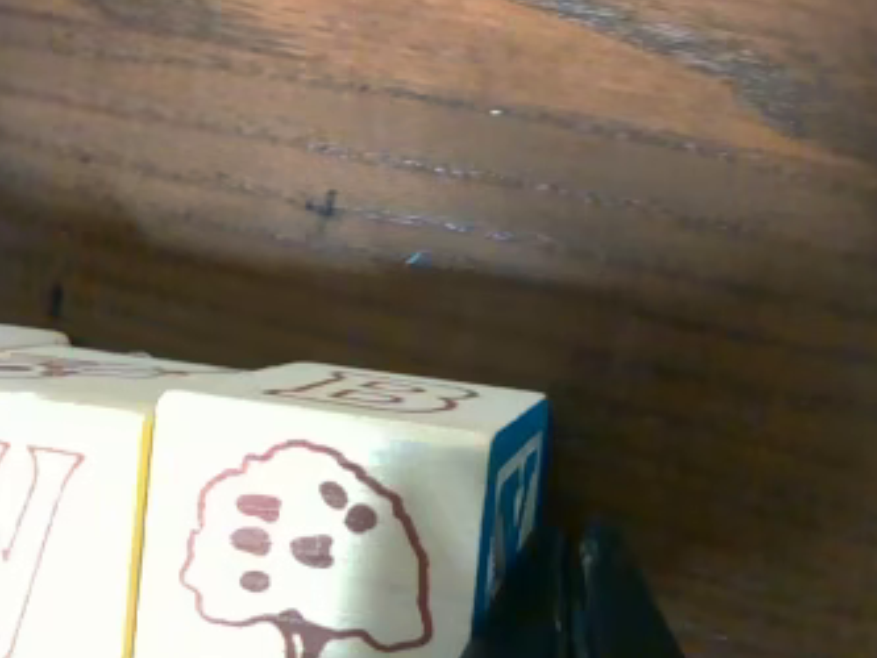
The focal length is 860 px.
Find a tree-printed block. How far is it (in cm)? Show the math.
Location: (343, 493)
Endpoints: (146, 541), (497, 579)
Size in pixels = √((497 - 146)² + (579 - 541)²) = 353 px
True size ≈ 3.0 cm
Distance = focal length × true size / size in pixels = 860 × 3.0 / 353 = 7.3 cm
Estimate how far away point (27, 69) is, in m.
0.110
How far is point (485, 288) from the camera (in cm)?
10.0
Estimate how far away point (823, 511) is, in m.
0.094
